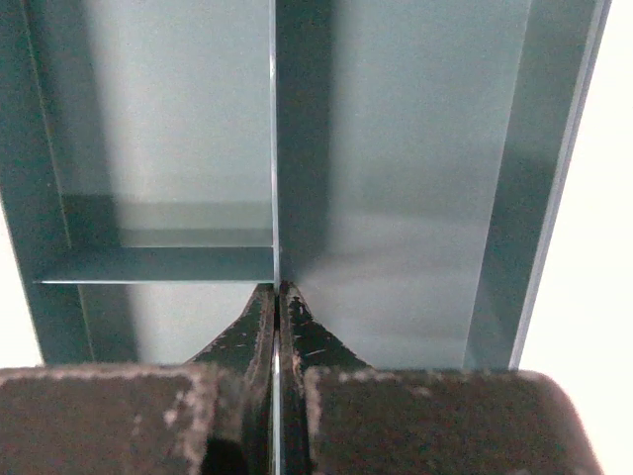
Report the point-to-point distance between the surface at [414, 58] and the surface at [508, 269]. Use mm. No need to be exact. 75 millimetres.
How far is the surface at [414, 58] from me, looking through this camera (mm)? No need to be exact. 138 millimetres.
Would you say the surface at [490, 79] lies more than 200 millimetres from where the camera is? Answer yes or no. No.
